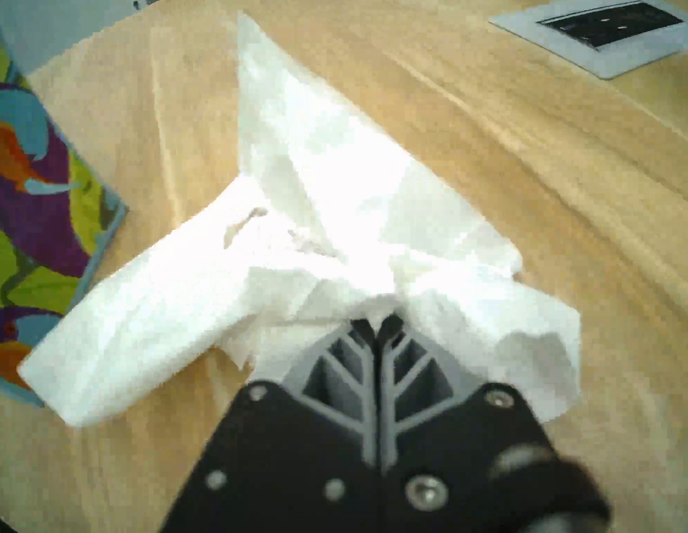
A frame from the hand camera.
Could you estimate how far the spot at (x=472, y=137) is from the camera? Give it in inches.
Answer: It's about 6.5 inches away.
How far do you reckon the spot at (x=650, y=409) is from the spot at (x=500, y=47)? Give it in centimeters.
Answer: Just about 24.3 centimeters.
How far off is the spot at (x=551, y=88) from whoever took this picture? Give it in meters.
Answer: About 0.179 meters.
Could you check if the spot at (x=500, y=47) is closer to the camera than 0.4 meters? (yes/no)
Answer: Yes
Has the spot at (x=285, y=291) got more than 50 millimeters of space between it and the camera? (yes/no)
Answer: Yes
